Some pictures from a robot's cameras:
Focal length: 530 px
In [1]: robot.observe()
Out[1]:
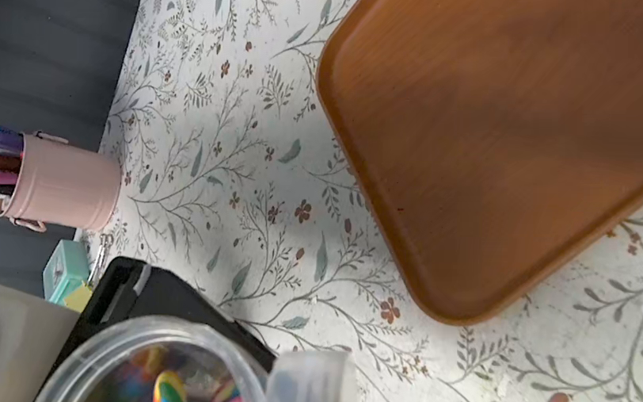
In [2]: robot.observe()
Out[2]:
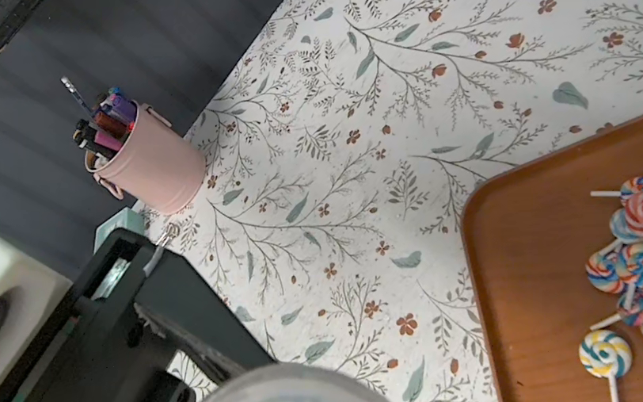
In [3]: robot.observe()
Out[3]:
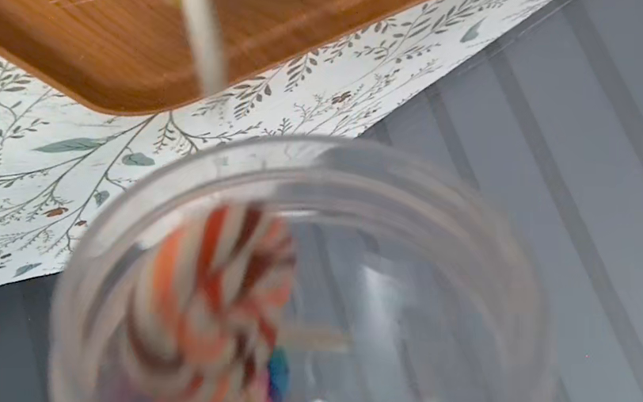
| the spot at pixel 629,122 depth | 0.32 meters |
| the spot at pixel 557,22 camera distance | 0.33 meters |
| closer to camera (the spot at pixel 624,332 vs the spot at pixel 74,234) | the spot at pixel 624,332 |
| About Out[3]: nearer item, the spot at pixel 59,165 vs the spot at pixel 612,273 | the spot at pixel 59,165 |
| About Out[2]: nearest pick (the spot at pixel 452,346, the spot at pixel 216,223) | the spot at pixel 452,346 |
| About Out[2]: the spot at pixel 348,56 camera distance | 0.61 meters |
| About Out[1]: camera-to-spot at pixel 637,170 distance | 0.24 meters |
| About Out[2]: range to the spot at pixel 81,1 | 0.66 meters |
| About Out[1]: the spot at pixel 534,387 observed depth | 0.26 meters |
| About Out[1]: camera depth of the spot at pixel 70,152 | 0.63 meters |
